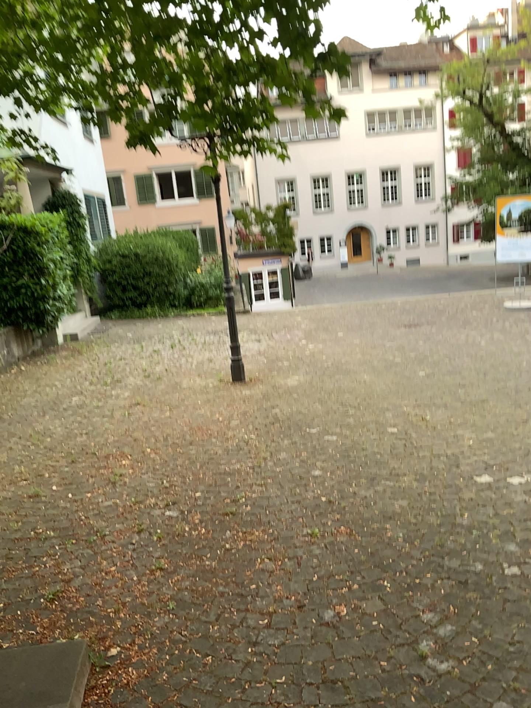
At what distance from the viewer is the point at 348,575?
2.77 metres

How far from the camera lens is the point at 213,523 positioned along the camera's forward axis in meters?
3.46

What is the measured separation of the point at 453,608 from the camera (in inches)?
96.4

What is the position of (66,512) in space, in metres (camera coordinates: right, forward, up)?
(-1.29, 3.80, -1.03)

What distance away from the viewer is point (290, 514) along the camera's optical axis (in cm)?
349

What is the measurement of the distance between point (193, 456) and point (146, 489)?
662 mm

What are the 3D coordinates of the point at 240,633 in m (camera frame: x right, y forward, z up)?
(-0.11, 2.42, -1.16)

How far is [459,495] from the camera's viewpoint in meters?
3.52

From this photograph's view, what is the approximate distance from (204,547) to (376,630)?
1.12 metres

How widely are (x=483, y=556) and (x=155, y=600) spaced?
1568mm

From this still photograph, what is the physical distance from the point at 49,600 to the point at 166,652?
78cm

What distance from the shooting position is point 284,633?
2.39 metres

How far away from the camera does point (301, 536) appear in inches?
126

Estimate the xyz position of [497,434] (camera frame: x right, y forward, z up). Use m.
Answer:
(1.79, 4.55, -0.64)

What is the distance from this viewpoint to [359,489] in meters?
3.75

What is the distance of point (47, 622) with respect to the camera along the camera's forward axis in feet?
8.66
